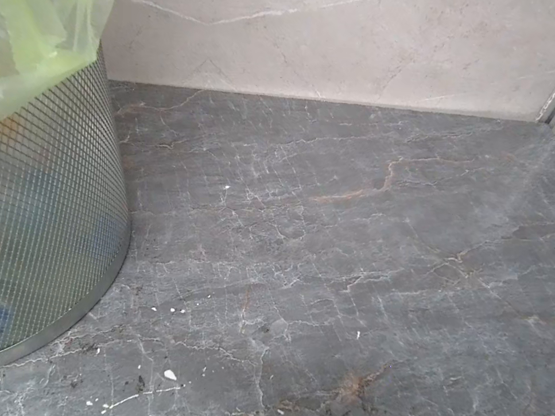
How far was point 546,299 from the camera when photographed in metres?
0.315

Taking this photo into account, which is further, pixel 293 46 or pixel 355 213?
pixel 293 46

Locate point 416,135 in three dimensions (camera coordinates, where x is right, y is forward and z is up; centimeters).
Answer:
(15.6, 45.7, 7.3)

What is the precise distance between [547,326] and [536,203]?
0.140 m

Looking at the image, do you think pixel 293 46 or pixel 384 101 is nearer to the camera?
pixel 293 46

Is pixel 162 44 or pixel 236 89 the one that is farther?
pixel 236 89

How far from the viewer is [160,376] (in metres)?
0.238

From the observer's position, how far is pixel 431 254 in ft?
1.103

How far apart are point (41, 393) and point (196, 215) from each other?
0.564 feet

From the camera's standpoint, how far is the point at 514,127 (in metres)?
0.488

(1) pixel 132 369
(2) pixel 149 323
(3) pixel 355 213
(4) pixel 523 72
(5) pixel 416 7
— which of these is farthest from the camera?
(4) pixel 523 72

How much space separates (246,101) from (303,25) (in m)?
0.102

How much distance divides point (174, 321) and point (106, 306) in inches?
2.02

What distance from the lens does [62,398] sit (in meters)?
0.222

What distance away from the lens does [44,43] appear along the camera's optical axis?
148 millimetres

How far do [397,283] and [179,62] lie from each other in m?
0.363

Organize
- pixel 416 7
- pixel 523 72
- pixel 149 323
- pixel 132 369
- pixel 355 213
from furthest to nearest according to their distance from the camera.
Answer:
1. pixel 523 72
2. pixel 416 7
3. pixel 355 213
4. pixel 149 323
5. pixel 132 369

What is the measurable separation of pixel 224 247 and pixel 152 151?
13.9cm

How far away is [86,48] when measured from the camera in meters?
0.159

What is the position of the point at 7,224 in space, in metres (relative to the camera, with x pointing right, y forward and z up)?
(-0.134, 0.185, -0.008)

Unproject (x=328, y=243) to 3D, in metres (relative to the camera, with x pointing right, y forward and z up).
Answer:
(0.042, 0.333, -0.031)

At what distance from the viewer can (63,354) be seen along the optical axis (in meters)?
0.241

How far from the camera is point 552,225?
376 millimetres
